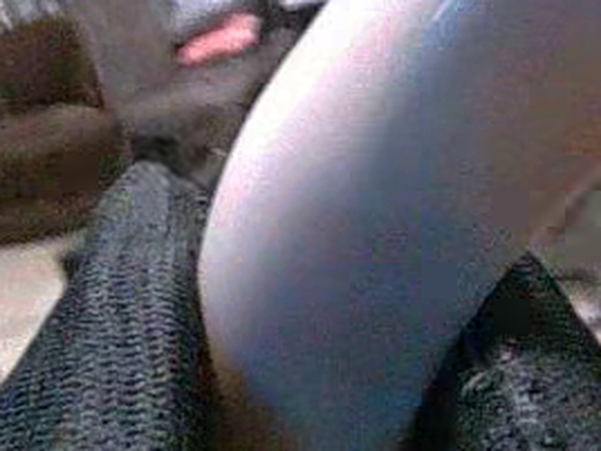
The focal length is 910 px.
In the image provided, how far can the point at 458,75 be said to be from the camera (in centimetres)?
6.1

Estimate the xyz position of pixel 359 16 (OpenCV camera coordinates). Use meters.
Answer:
(0.004, -0.015, 0.065)

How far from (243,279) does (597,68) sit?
2.9 centimetres

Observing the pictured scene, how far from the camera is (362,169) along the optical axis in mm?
63

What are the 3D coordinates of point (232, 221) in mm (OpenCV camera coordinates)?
(-5, 0, 70)

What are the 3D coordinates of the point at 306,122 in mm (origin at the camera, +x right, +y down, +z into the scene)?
(0, -7, 66)

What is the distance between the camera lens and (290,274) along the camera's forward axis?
0.066 metres

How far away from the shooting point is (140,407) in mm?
60

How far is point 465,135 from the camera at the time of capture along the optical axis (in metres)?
0.062

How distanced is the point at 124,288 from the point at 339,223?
0.71 inches

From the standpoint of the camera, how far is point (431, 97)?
0.202 ft

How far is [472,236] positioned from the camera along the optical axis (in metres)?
0.065

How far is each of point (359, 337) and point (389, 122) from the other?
0.016m

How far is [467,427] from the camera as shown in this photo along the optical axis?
67 millimetres

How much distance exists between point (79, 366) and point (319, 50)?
28 mm

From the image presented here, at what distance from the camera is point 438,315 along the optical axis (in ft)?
0.220

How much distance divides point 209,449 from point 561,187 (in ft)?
0.103

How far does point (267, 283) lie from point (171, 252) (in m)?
0.012
